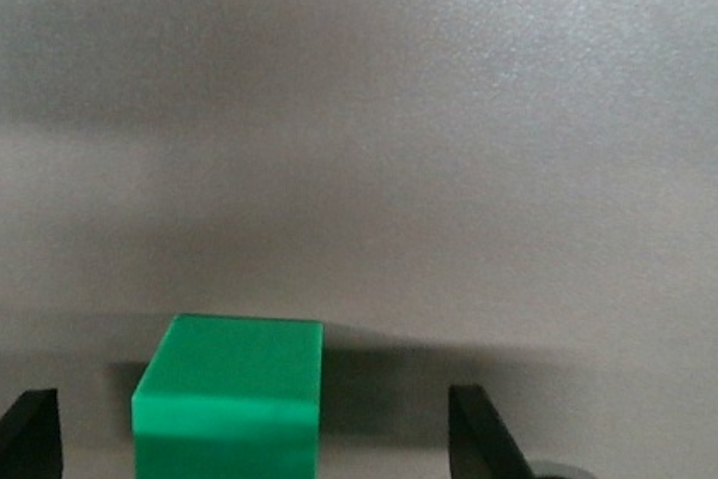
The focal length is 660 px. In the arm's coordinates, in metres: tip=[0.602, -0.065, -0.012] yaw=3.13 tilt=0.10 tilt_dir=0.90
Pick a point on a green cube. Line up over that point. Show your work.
Green cube: pixel (228, 396)
Spot straight below the gripper: (254, 399)
Error right in the picture: about 0.000 m
Error up in the picture: about 0.024 m
Picture right, in the arm's axes = (cos(yaw), sin(yaw)) = (cos(3.13), sin(3.13)) = (-1.000, 0.012)
Picture up, in the arm's axes = (-sin(yaw), cos(yaw)) = (-0.012, -1.000)
Move = error right * picture right + error up * picture up = 0.000 * (-1.000, 0.012) + 0.024 * (-0.012, -1.000) = (0.000, -0.024) m
Target = tip + move = (0.602, -0.065) + (0.000, -0.024) = (0.602, -0.089) m
Length of the move = sqrt(0.000^2 + (-0.024)^2) = 0.024 m
Already lined up (within 0.02 m)? 0.024 >= 0.02, so no
